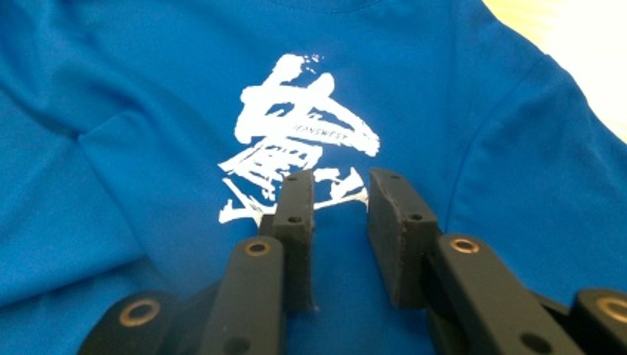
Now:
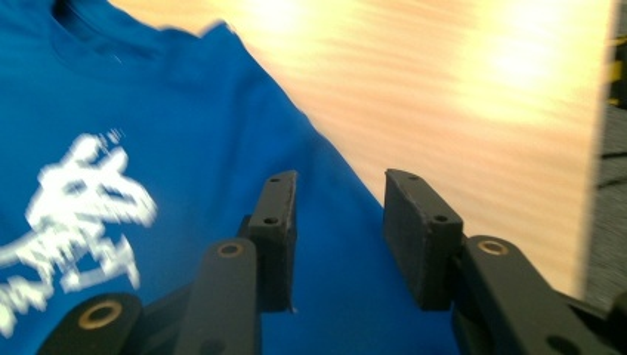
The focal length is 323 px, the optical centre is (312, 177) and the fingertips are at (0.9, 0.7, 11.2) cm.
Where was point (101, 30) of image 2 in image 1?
out of view
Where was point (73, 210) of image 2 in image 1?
[287, 134]
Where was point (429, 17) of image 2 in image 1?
out of view
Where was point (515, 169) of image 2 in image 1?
out of view
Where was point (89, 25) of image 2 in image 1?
out of view
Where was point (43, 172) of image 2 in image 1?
[246, 92]
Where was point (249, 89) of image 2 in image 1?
[468, 26]
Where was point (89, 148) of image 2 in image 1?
[295, 68]
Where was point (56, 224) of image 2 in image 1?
[271, 146]
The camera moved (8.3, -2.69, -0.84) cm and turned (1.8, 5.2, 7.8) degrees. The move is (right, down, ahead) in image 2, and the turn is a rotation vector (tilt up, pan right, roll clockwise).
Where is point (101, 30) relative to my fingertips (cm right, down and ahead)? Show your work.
In image 1: out of view, so can't triangulate
Depth by eye ≈ 20.8 cm
Right of the camera ≈ -13.8 cm
Down from the camera ≈ -9.6 cm
From the fingertips = (right, down, depth) - fingertips = (-13.8, -9.6, 20.8) - (0.9, 0.7, 11.2) = (-14.7, -10.3, 9.6) cm
Would the fingertips close on that exact spot? no
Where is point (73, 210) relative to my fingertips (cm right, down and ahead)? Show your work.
In image 1: (287, 134)
Lens distortion: small
Without the rotation = (287, 134) rotated by (-1.8, -5.2, -7.8) degrees = (252, 150)
Shift in x = 252 - 73 = 179 px
Pixels from centre = 252 - 312 = -60 px
Depth = (focal length * move right - pixels from centre * move ahead) / shift = (323 * 8.3 - (-60) * (-0.84)) / 179 = (2680.9 - 50.4) / 179 = 2630.5 / 179 = 14.7 cm
Right of the camera ≈ -11.0 cm
Down from the camera ≈ 1.6 cm
From the fingertips = (right, down, depth) - fingertips = (-11.0, 1.6, 14.7) - (0.9, 0.7, 11.2) = (-11.9, 0.9, 3.5) cm
Would the fingertips close on that exact spot? no
